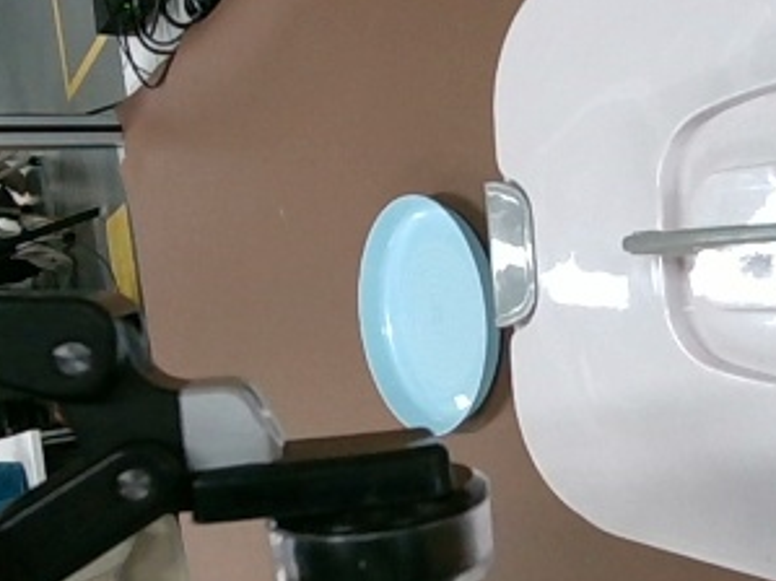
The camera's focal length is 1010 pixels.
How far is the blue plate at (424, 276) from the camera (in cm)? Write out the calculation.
True size ≈ 17.9 cm
Opposite edges: (408, 195), (446, 431)
Size in pixels = √((446 - 408)² + (431 - 195)²) = 239 px
Depth = focal length · true size / size in pixels = 1010 · 17.9 / 239 = 75.6 cm
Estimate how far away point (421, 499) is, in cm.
18.4
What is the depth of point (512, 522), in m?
0.714
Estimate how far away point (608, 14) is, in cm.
38.2
